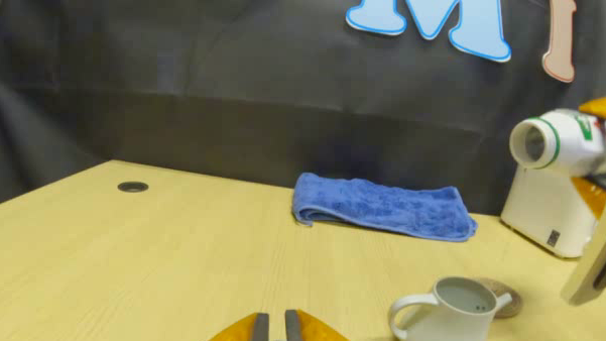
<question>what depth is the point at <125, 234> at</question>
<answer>0.355 m</answer>
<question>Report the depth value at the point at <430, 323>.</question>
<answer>0.214 m</answer>
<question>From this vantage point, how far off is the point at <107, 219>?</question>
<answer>0.384 m</answer>
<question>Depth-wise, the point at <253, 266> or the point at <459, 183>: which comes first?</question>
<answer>The point at <253, 266></answer>
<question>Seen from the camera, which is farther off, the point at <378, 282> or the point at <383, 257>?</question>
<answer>The point at <383, 257></answer>
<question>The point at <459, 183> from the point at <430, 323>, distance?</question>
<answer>0.515 m</answer>
